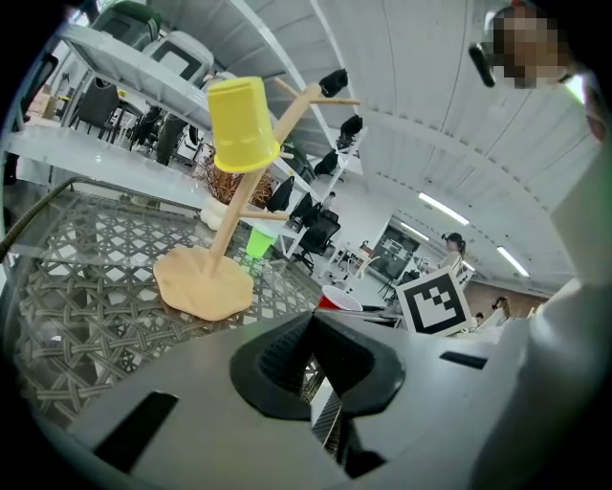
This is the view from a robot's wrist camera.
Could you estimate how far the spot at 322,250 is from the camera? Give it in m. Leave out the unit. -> 2.368
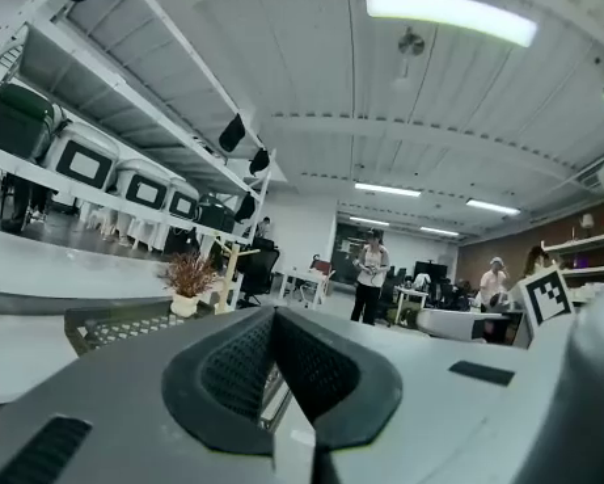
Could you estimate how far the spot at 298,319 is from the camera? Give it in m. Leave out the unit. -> 0.102
